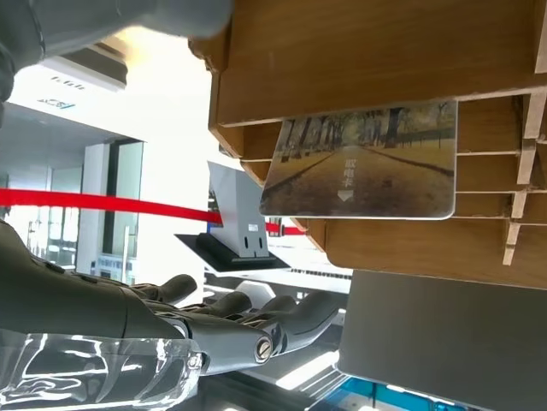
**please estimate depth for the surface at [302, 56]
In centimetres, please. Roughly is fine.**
13 centimetres

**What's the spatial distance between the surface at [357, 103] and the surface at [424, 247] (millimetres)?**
127 millimetres

